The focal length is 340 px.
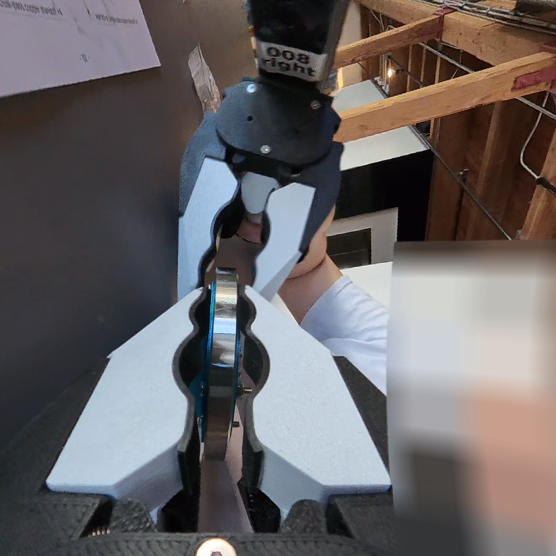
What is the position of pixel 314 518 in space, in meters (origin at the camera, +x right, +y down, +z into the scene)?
(0.006, 0.041, 0.055)

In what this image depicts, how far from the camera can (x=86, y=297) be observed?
120 mm

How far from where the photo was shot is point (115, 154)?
0.16 metres

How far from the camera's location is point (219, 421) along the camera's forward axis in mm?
120

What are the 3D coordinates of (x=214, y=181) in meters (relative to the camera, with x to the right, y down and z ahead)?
(-0.040, -0.056, 0.213)

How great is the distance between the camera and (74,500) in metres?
0.05

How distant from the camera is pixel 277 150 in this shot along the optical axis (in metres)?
0.22

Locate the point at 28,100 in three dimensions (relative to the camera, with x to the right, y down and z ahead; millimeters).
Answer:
(-84, -59, 113)

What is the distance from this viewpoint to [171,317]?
0.354 feet

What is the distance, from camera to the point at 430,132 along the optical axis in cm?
544.8

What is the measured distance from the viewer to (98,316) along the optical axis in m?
0.12

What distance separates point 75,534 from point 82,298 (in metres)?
0.09

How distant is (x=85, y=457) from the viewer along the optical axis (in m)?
0.06

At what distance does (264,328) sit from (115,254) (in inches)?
3.26
